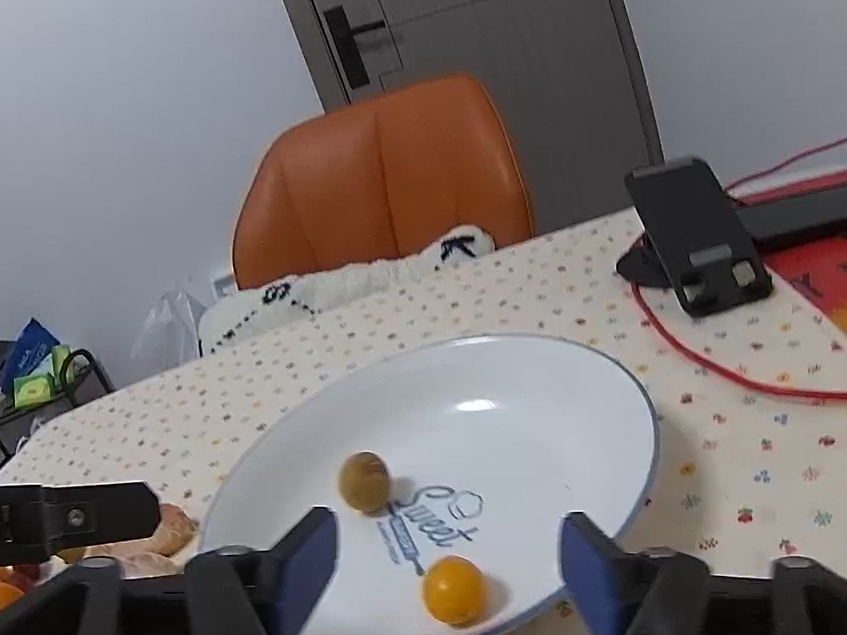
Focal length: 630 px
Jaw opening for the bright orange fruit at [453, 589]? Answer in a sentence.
My estimate is 27 mm.
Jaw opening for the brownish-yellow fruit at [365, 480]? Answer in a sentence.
My estimate is 25 mm.
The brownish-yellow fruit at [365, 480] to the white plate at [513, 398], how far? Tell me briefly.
Looks like 87 mm.
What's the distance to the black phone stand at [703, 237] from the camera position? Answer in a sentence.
Its depth is about 379 mm.
